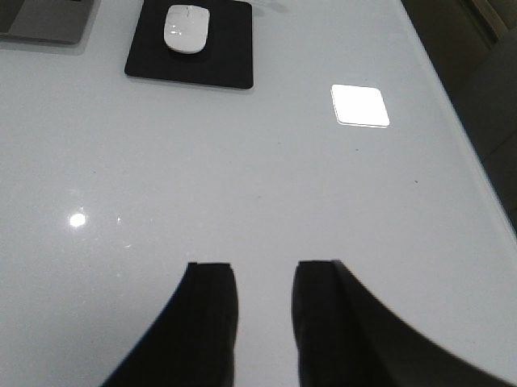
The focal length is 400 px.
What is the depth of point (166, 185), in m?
0.415
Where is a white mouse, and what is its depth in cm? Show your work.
Pixel: (186, 30)
Endpoints: (165, 26), (206, 31)
Apparent span = √((206 - 165)² + (31 - 26)²) = 41 px
Physical span ≈ 5.6 cm
Depth = focal length · physical span / apparent span = 400 · 5.6 / 41 = 54.6 cm
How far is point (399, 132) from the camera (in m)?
0.518
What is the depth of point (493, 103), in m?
0.764
